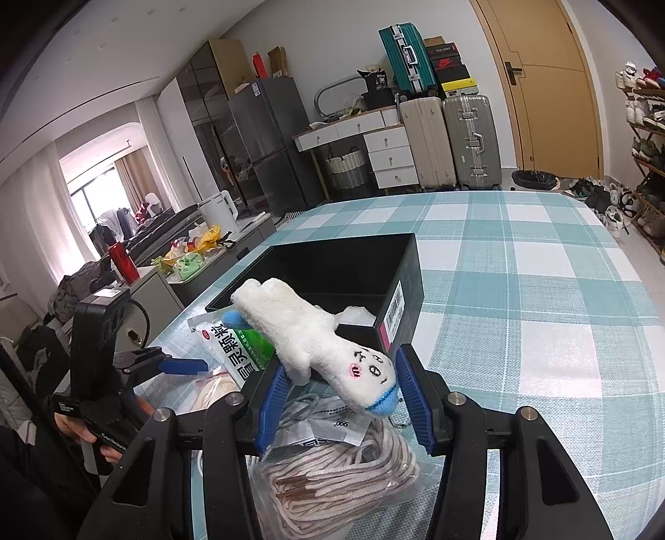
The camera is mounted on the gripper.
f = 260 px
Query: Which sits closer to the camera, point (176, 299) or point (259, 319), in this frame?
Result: Should be point (259, 319).
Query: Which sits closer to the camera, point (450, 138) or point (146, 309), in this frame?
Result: Should be point (146, 309).
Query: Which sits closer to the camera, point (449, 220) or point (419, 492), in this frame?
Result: Should be point (419, 492).
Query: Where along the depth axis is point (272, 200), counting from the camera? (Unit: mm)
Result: Somewhere near 2517 mm.
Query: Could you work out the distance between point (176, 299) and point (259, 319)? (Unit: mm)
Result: 841 mm
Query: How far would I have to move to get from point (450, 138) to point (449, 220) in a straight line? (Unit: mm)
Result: Best guess: 1534 mm.
